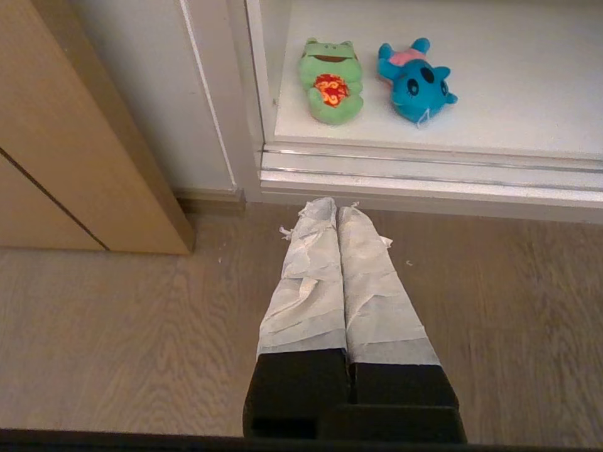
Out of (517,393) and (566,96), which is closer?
(517,393)

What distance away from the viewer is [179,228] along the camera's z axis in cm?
66.9

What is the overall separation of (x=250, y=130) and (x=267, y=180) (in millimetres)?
149

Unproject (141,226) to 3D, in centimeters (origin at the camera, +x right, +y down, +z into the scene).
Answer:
(-25.3, 0.1, 63.8)

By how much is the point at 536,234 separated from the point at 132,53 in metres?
0.754

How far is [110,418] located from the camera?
2.105ft

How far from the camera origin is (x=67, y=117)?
0.413 m

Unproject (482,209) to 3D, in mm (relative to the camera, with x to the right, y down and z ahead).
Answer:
(348, -32, 786)

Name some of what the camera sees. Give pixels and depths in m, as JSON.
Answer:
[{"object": "green frog toy", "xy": [331, 88], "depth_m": 0.756}, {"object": "teal-blue toy", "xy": [414, 85], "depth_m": 0.744}]

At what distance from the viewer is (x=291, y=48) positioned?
2.971 feet

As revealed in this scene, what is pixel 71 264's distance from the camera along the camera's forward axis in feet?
2.479

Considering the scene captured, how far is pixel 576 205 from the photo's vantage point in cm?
76.0

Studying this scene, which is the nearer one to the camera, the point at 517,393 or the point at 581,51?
the point at 517,393

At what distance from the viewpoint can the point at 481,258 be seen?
76.4 centimetres

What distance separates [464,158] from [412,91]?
0.531 feet

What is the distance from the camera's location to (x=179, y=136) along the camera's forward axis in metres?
0.616

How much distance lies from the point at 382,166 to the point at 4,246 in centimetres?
72.2
